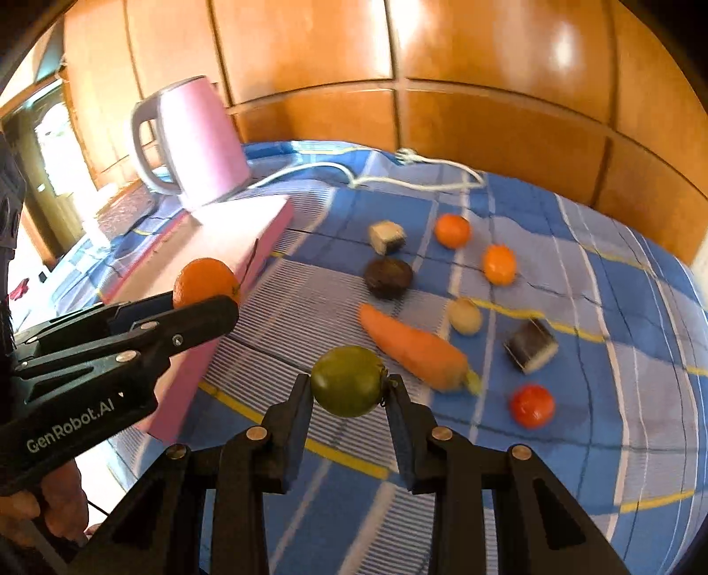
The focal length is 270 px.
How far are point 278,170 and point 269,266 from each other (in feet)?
1.048

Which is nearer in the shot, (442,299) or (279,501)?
(279,501)

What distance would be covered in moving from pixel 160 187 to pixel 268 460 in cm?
46.1

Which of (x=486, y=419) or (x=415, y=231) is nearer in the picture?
(x=486, y=419)

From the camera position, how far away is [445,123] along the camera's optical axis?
1.203 feet

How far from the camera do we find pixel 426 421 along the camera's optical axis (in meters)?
0.085

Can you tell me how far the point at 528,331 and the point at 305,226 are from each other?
26.6 centimetres

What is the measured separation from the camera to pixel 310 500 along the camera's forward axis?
128 mm

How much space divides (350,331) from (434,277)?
0.099m

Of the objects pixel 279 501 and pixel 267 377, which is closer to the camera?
pixel 279 501

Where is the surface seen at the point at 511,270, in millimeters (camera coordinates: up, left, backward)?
(35, -149, -215)

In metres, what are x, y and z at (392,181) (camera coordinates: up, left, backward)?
(0.161, -0.056, -0.315)

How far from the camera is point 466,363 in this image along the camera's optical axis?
0.156 m

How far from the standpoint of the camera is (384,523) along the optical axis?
11.4cm

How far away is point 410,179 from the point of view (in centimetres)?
37.1

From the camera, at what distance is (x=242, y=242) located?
1.005ft

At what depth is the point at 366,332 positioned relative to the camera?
8.00 inches

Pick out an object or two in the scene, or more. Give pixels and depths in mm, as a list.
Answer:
- pink box (235, 230): 329 mm
